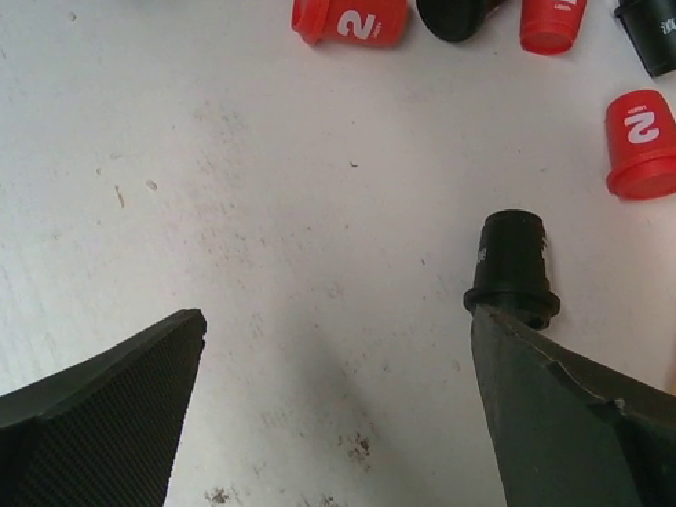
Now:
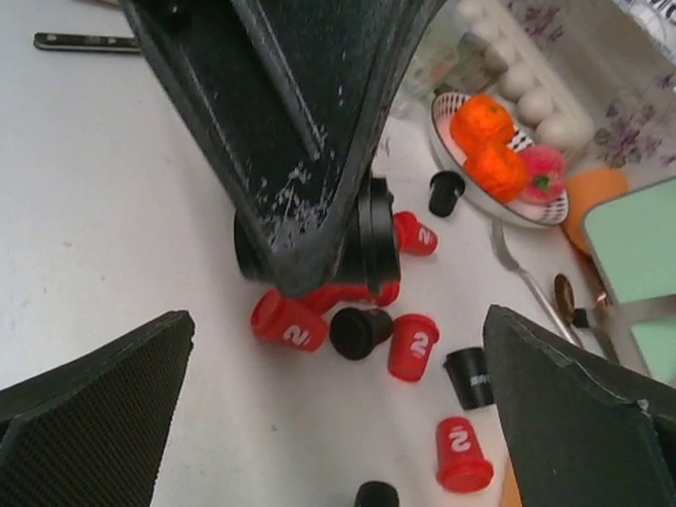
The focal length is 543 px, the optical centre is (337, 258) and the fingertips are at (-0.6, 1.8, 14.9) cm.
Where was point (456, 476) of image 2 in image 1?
[637, 179]
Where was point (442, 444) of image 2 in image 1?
[614, 135]
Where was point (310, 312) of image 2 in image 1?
out of view
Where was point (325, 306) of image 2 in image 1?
out of view
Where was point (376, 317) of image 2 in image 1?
out of view
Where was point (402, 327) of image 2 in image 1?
out of view
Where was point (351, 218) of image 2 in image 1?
out of view
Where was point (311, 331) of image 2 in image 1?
[380, 14]
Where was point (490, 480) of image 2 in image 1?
out of view
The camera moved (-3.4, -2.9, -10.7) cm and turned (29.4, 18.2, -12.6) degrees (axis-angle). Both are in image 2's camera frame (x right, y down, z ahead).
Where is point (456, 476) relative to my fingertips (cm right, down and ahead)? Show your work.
Same point in image 1: (637, 179)
Lens distortion: small
Without the rotation = (637, 179) rotated by (-29.4, -18.2, 12.6) degrees = (432, 509)
Parallax in y = 509 − 476 = 33 px
Pixels from centre = 509 − 258 = 251 px
Depth = (focal length × move down − pixels from centre × move ahead) ÷ parallax = (543 × (-2.9) − 251 × (-10.7)) ÷ 33 = (-1574.7 − (-2685.7)) ÷ 33 = 1111 ÷ 33 = 33.7 cm
Right of the camera = (x − centre x) × depth ÷ focal length = (456 − 337) × 33.7 ÷ 543 = 7.4 cm
Down from the camera = (y − centre y) × depth ÷ focal length = (476 − 258) × 33.7 ÷ 543 = 13.5 cm
From the fingertips = (right, down, depth) − fingertips = (7.4, 13.5, 33.7) − (-0.6, 1.8, 14.9) = (8.0, 11.7, 18.8) cm
Is that point where the fingertips would close? no
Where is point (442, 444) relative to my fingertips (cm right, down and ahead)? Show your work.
Same point in image 1: (614, 135)
Lens distortion: small
Without the rotation = (614, 135) rotated by (-29.4, -18.2, 12.6) degrees = (414, 461)
Parallax in x = 414 − 442 = -28 px
Pixels from centre = 414 − 337 = 77 px
Depth = (focal length × move right − pixels from centre × move ahead) ÷ parallax = (543 × (-3.4) − 77 × (-10.7)) ÷ (-28) = (-1846.2 − (-823.9)) ÷ (-28) = -1022.3 ÷ (-28) = 36.5 cm
Right of the camera = (x − centre x) × depth ÷ focal length = (442 − 337) × 36.5 ÷ 543 = 7.1 cm
Down from the camera = (y − centre y) × depth ÷ focal length = (444 − 258) × 36.5 ÷ 543 = 12.5 cm
From the fingertips = (right, down, depth) − fingertips = (7.1, 12.5, 36.5) − (-0.6, 1.8, 14.9) = (7.7, 10.7, 21.6) cm
Is that point where the fingertips would close? no
